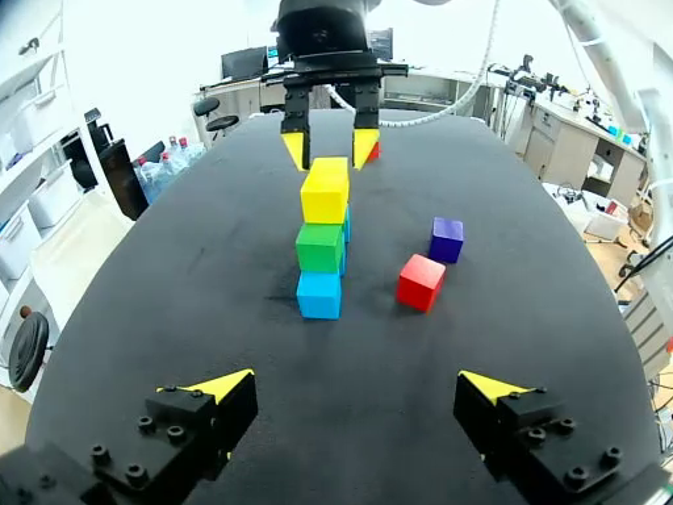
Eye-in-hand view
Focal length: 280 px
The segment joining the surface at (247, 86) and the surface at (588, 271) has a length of 286 cm.
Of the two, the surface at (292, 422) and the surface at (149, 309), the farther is the surface at (149, 309).
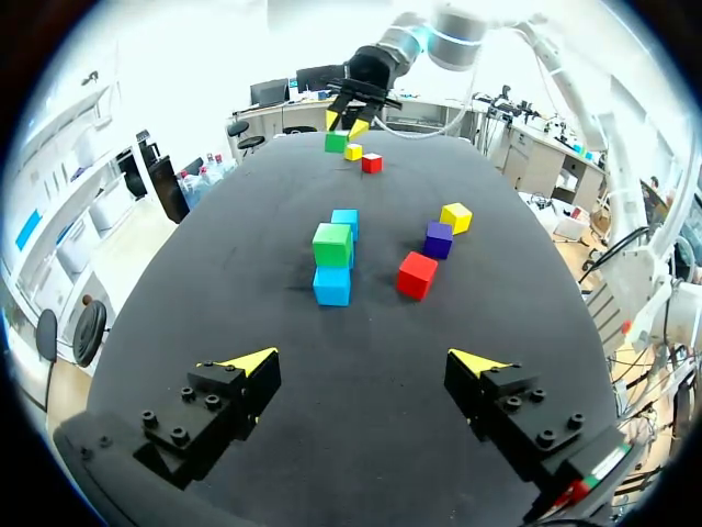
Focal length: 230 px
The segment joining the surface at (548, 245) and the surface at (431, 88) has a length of 282 cm.
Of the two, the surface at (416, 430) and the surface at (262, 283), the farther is the surface at (262, 283).
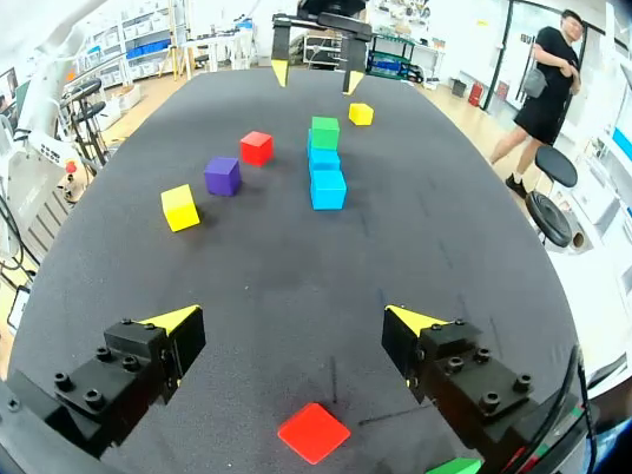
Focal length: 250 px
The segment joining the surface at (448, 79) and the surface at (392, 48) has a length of 146 cm.
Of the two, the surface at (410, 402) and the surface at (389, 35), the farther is the surface at (389, 35).
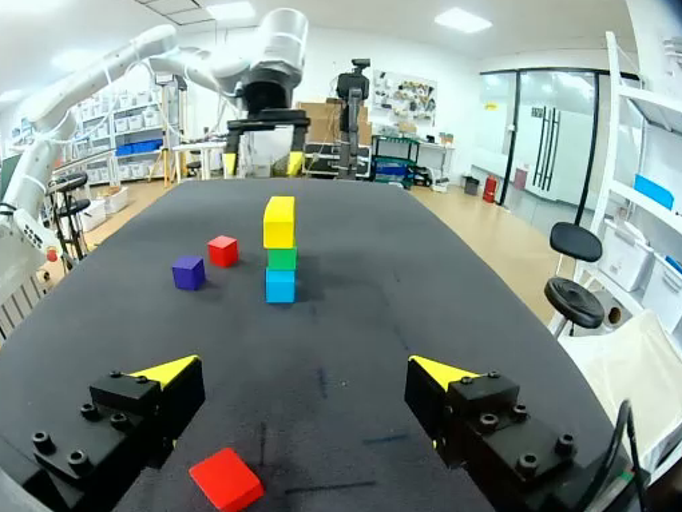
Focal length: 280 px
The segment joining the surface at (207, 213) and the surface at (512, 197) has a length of 480 cm.
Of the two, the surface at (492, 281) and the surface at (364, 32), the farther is the surface at (364, 32).
